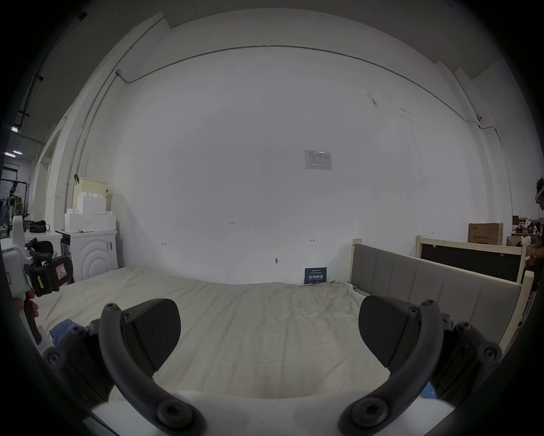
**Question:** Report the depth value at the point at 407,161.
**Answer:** 1.177 m

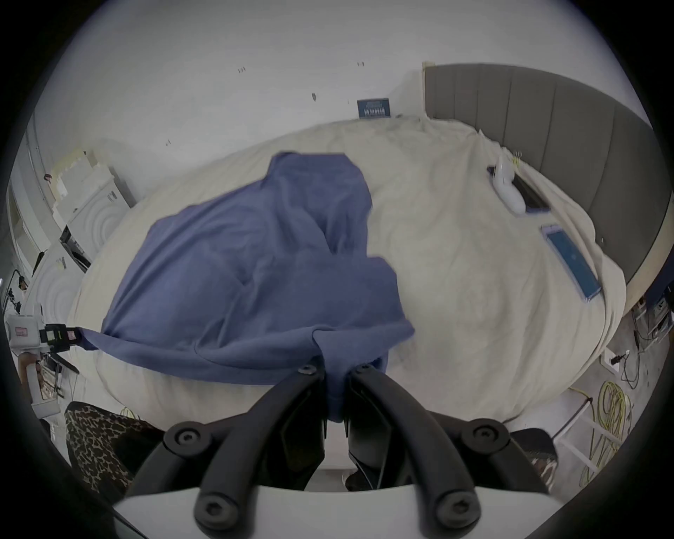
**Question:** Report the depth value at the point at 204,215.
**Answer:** 0.378 m

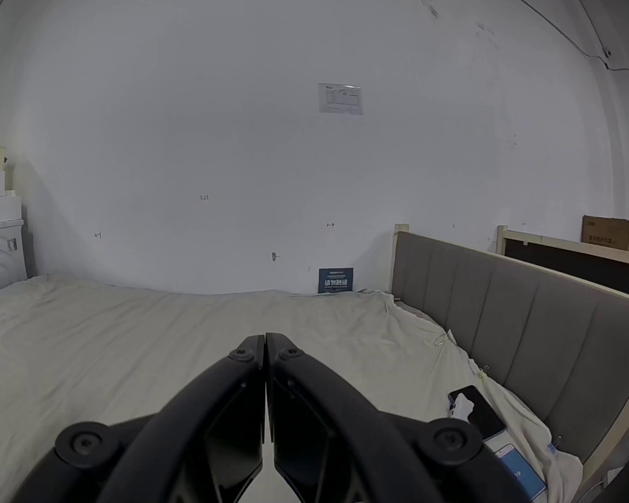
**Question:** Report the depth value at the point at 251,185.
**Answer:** 1.138 m

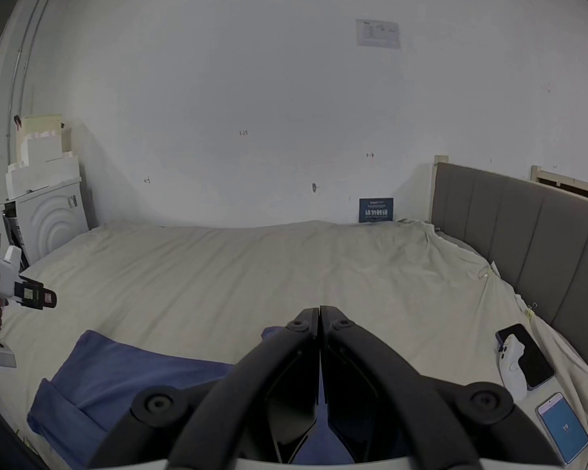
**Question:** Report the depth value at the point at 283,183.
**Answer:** 1.144 m

